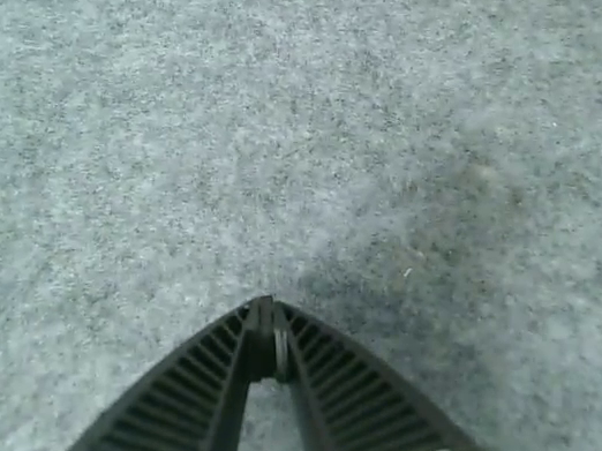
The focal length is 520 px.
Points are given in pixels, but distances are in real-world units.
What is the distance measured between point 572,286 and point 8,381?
184mm

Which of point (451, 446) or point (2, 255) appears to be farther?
point (2, 255)

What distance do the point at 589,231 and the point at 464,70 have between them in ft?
0.25

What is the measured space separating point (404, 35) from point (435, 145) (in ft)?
0.17

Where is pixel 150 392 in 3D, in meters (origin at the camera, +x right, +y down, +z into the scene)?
(-0.027, 0.030, 0.094)

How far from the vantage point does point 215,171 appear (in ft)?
0.63

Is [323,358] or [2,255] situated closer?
[323,358]

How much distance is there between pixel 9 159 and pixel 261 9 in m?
0.12

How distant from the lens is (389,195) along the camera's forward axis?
0.608ft

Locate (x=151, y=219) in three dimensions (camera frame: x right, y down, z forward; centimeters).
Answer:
(-5.3, -0.2, 18.5)

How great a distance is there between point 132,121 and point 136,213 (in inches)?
1.55

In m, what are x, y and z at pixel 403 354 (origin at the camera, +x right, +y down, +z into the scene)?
(0.032, 0.041, 0.164)

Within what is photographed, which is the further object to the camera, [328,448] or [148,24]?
[148,24]

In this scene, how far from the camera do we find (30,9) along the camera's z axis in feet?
0.74

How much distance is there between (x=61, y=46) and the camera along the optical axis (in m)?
0.22

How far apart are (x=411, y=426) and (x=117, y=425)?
48mm

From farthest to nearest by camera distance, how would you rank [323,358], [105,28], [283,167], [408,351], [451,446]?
1. [105,28]
2. [283,167]
3. [408,351]
4. [323,358]
5. [451,446]

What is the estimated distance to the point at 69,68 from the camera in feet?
0.69

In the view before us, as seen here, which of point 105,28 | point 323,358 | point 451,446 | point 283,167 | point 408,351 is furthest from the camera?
point 105,28

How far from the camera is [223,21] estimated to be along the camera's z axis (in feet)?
0.72

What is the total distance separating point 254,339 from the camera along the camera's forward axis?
0.11 metres

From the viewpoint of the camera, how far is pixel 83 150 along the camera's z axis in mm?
197

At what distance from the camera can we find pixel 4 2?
22.7cm
